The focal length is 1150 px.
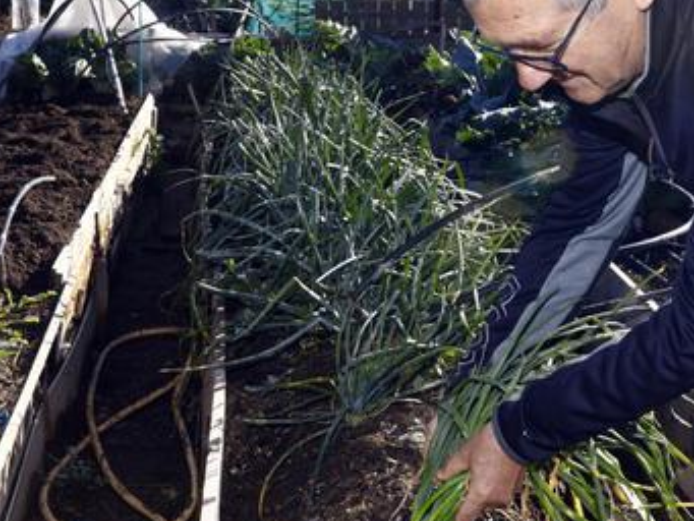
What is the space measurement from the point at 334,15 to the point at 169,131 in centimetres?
338

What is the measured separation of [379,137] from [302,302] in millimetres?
688

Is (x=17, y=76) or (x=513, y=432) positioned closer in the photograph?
(x=513, y=432)

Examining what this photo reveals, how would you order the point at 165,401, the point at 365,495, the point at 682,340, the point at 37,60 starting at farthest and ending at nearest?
the point at 37,60, the point at 165,401, the point at 365,495, the point at 682,340

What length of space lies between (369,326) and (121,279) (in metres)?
2.82

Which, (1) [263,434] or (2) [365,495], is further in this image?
(1) [263,434]

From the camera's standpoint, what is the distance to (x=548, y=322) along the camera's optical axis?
1943 millimetres

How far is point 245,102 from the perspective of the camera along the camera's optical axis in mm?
4425

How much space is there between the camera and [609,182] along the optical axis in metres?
1.95

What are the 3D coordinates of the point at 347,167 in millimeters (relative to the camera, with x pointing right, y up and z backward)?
(3, 246, -3056)

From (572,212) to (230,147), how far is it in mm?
2408

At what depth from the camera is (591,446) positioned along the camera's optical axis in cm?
204

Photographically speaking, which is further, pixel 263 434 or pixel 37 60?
pixel 37 60

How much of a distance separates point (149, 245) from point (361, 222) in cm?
279

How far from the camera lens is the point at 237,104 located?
4.64 meters

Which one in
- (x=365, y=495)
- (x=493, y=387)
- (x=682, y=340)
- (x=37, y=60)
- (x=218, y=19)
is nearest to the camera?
(x=682, y=340)

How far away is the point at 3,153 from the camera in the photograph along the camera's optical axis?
5.25 metres

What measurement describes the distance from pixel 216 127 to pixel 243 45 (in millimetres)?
804

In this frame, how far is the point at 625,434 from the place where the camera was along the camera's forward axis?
229cm

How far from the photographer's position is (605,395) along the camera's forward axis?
60.4 inches

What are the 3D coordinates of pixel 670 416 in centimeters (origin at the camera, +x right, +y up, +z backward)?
(80, -39, -280)

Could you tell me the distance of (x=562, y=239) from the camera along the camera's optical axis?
1.98 m

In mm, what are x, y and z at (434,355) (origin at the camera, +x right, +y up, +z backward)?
(194, -208, -2508)
